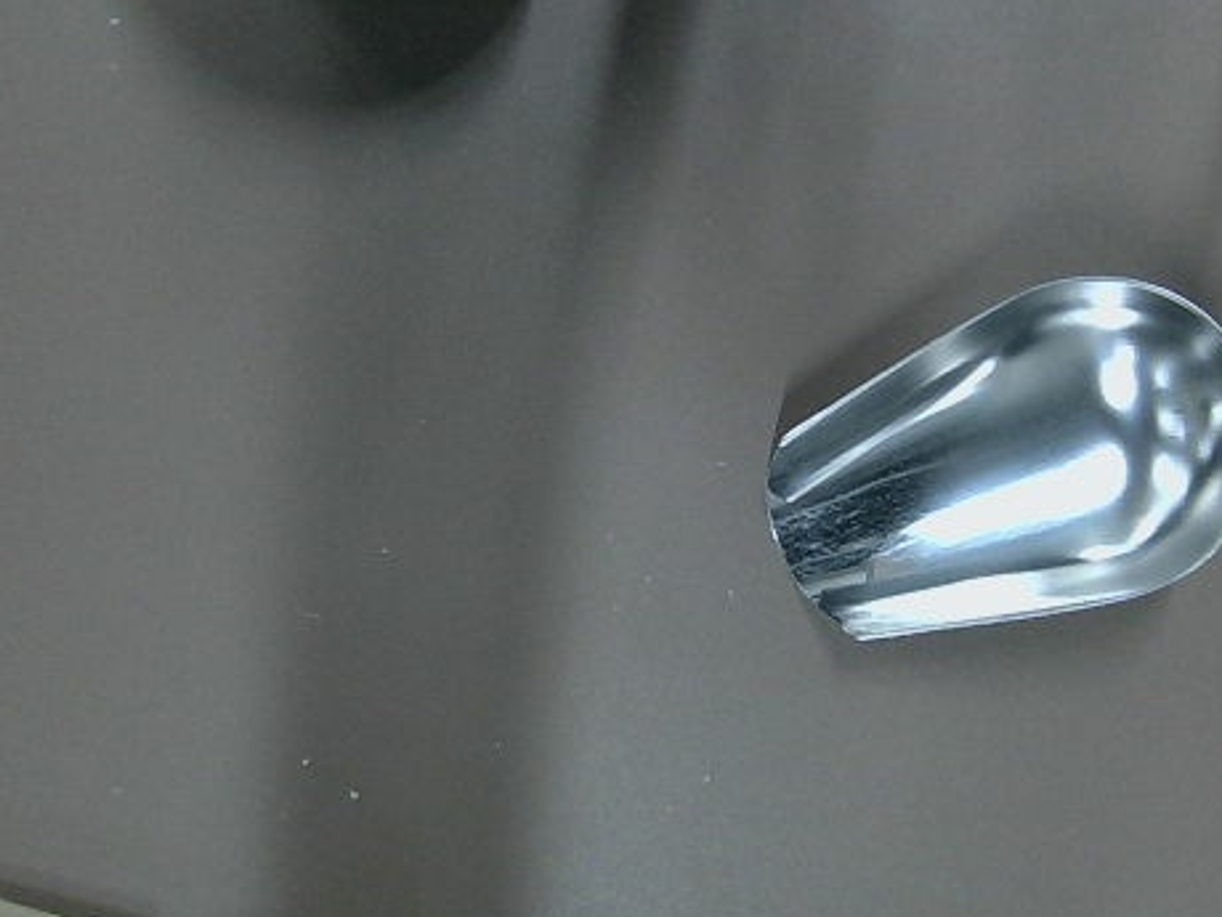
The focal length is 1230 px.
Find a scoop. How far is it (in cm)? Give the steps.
Position in the image: (1058, 458)
Edge pixels: (1144, 282), (1192, 571)
Size in pixels = √((1192 - 1144)² + (571 - 282)²) = 293 px
Physical size ≈ 8.7 cm
Distance = focal length × physical size / size in pixels = 1230 × 8.7 / 293 = 36.5 cm
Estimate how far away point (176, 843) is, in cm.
41.4
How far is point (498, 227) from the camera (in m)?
0.397
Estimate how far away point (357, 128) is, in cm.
39.5
